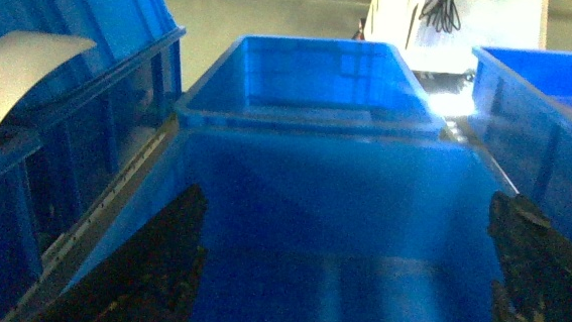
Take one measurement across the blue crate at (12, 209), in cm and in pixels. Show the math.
Actual span ≈ 17.5 cm
Endpoints: (12, 128), (12, 306)
Span in the image = 306 - 128 = 178 px
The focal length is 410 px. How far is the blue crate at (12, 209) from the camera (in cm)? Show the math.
Depth = focal length * actual span / span in the image = 410 * 17.5 / 178 = 40.3 cm
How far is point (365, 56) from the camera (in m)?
0.850
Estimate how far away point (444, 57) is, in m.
1.143
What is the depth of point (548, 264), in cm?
7.6
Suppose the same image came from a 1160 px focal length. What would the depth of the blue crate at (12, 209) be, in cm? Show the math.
Depth = focal length * actual span / span in the image = 1160 * 17.5 / 178 = 114.0 cm
